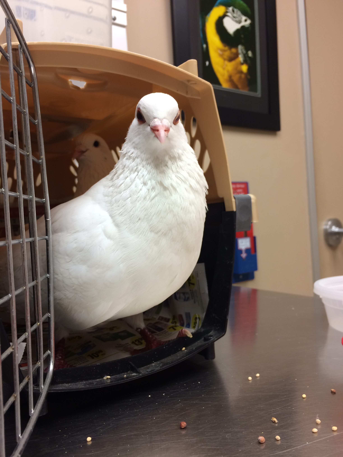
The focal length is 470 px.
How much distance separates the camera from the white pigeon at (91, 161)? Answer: 50.7 centimetres
